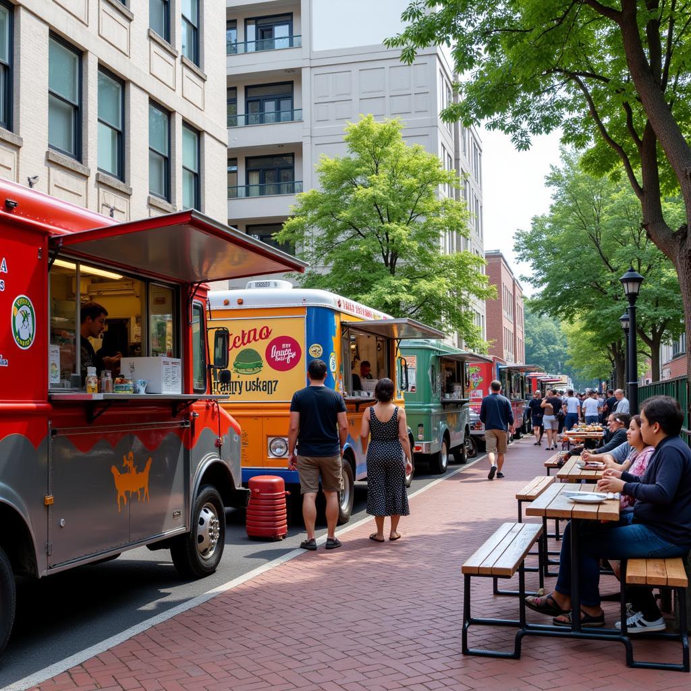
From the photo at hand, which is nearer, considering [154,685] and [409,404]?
[154,685]

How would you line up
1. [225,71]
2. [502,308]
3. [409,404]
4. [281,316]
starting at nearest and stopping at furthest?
[281,316]
[409,404]
[225,71]
[502,308]

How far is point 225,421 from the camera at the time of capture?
802cm

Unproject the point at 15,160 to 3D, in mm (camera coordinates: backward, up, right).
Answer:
(-12461, 2881, -5137)

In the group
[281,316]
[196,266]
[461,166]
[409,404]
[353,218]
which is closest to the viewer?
[196,266]

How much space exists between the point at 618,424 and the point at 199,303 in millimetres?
5519

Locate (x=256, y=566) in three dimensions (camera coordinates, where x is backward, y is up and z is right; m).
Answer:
(-7.89, -2.18, -0.87)

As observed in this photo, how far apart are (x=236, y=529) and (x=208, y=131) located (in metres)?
12.0

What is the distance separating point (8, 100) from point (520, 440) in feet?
77.8

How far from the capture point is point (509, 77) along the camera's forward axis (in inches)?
456

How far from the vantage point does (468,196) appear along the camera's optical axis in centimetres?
5116

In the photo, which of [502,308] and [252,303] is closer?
[252,303]

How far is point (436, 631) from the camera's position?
18.5ft

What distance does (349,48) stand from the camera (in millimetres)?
38562

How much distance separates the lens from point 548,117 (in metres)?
12.4

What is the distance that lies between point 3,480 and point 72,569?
3.41m

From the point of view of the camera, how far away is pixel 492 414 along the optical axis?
1634 centimetres

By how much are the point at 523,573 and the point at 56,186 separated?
11022 millimetres

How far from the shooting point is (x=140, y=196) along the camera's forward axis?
16281 mm

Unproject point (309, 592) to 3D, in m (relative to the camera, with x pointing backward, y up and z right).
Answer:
(-6.79, -2.10, -0.31)

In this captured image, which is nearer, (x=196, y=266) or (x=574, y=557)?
(x=574, y=557)

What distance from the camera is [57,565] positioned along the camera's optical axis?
5.31m

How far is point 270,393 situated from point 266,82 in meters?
32.6
